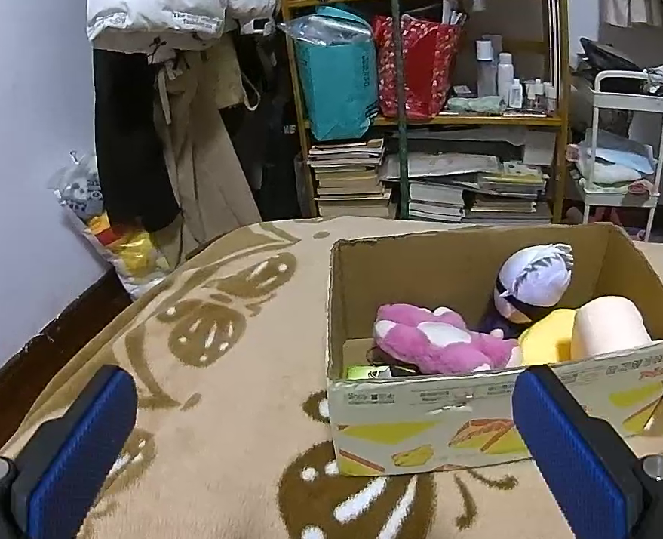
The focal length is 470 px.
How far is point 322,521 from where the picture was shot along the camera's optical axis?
28.3cm

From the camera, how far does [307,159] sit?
119.4 centimetres

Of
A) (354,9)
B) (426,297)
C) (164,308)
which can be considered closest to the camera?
(426,297)

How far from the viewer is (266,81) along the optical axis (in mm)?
1240

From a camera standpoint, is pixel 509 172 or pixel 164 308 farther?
pixel 509 172

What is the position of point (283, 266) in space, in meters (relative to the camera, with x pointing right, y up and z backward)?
(-0.058, 0.003, -0.563)

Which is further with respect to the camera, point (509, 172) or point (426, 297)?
point (509, 172)

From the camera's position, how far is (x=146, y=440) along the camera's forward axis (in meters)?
0.36

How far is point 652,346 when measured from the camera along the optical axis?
0.765ft

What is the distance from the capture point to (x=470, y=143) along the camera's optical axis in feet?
3.82

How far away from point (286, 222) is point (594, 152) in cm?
70.4

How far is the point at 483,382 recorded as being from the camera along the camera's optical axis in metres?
0.24

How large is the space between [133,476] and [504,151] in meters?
1.15

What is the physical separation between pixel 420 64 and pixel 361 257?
829 mm

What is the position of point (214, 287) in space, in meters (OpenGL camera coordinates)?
(-0.139, -0.023, -0.544)

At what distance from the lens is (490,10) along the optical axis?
113.9 centimetres

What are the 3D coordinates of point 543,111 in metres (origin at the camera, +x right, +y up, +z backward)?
(0.547, 0.397, -1.057)

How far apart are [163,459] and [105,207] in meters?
0.91

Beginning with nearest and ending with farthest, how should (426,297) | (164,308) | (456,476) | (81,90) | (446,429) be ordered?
(446,429)
(456,476)
(426,297)
(164,308)
(81,90)

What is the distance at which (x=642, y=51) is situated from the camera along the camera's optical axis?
1.02 meters

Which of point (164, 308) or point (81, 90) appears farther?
point (81, 90)

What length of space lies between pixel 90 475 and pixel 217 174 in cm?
116.1

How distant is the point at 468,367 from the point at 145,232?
40.83 inches
